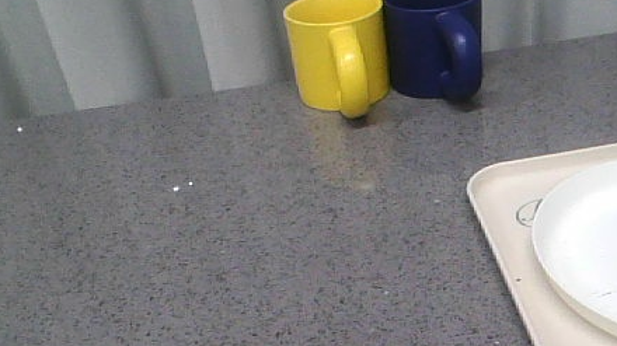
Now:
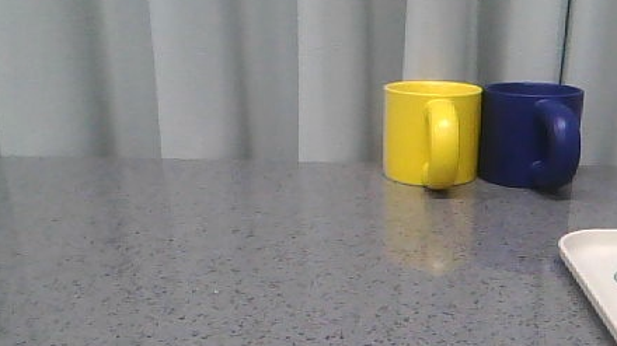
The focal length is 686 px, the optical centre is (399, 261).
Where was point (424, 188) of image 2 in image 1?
[341, 116]
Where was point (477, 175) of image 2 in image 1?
[391, 87]
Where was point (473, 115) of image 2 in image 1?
[376, 34]
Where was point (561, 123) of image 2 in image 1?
[461, 39]
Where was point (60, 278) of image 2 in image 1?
[27, 302]
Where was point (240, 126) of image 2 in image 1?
[147, 63]
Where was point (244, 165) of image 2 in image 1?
[161, 107]
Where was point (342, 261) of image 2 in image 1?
[277, 234]
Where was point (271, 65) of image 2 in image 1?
out of view
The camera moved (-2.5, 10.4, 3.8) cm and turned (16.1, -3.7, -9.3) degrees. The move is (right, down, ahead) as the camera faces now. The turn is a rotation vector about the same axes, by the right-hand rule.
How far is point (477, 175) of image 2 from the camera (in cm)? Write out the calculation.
In image 1: (391, 87)
Lens distortion: small
Corrected for the turn = (391, 87) rotated by (-16.1, 3.7, 9.3) degrees = (447, 287)
Parallax in y = 287 - 175 = 112 px
Pixels from centre = 287 - 261 = 26 px
Depth = (focal length * move down - pixels from centre * move ahead) / parallax = (686 * 10.4 - 26 * 3.8) / 112 = (7134.4 - 98.8) / 112 = 7035.6 / 112 = 62.8 cm
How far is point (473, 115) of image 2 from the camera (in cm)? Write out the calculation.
In image 1: (376, 34)
Lens distortion: small
Corrected for the turn = (376, 34) rotated by (-16.1, 3.7, 9.3) degrees = (440, 236)
Parallax in y = 236 - 115 = 121 px
Pixels from centre = 236 - 261 = -25 px
Depth = (focal length * move down - pixels from centre * move ahead) / parallax = (686 * 10.4 - (-25) * 3.8) / 121 = (7134.4 - (-95)) / 121 = 7229.4 / 121 = 59.7 cm
